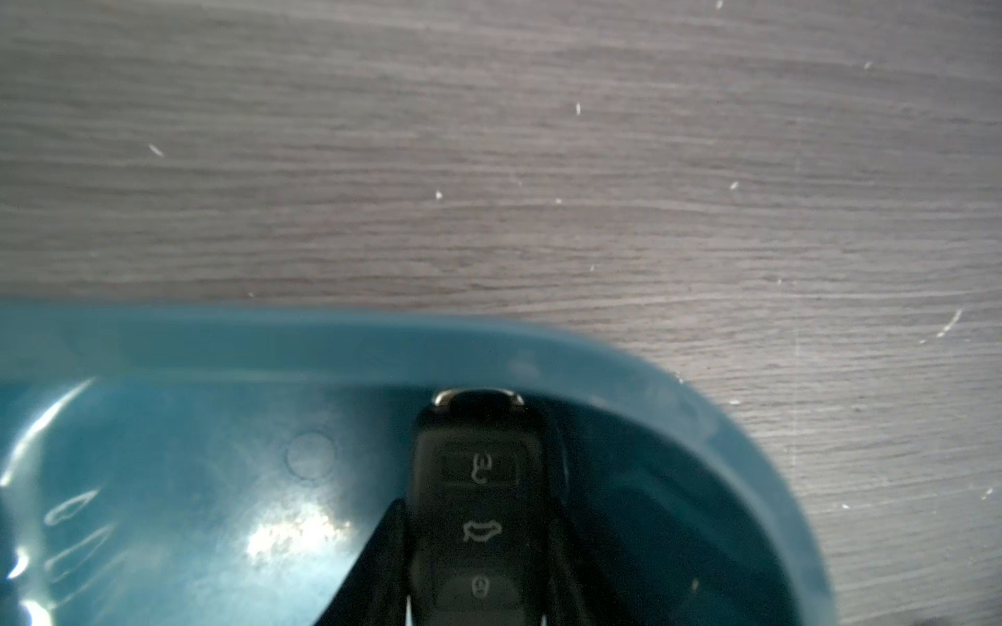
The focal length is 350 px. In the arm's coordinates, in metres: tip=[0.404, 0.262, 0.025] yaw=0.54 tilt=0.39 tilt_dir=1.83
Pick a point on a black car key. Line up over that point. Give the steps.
Black car key: pixel (478, 470)
Going straight down, the gripper lands at: (489, 514)
Error right in the picture ~ -0.005 m
Error up in the picture ~ 0.021 m
Picture right, in the arm's axes = (cos(yaw), sin(yaw)) = (cos(0.54), sin(0.54)) = (0.858, 0.514)
Picture up, in the arm's axes = (-sin(yaw), cos(yaw)) = (-0.514, 0.858)
Move = error right * picture right + error up * picture up = -0.005 * (0.858, 0.514) + 0.021 * (-0.514, 0.858) = (-0.015, 0.015) m
New position = tip + move = (0.404, 0.262) + (-0.015, 0.015) = (0.389, 0.277) m
Distance to move = sqrt((-0.015)**2 + 0.015**2) = 0.021 m
Lined up already (within 0.02 m)? 0.021 >= 0.02, so no
